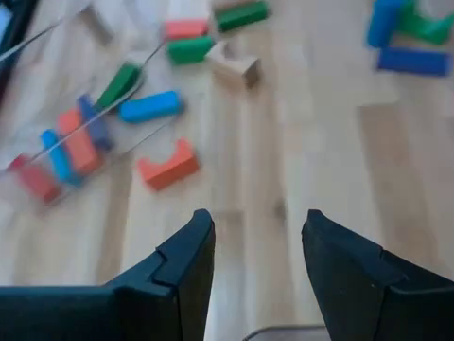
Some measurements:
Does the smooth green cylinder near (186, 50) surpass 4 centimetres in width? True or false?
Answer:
False.
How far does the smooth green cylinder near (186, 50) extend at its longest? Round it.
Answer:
Approximately 6 centimetres.
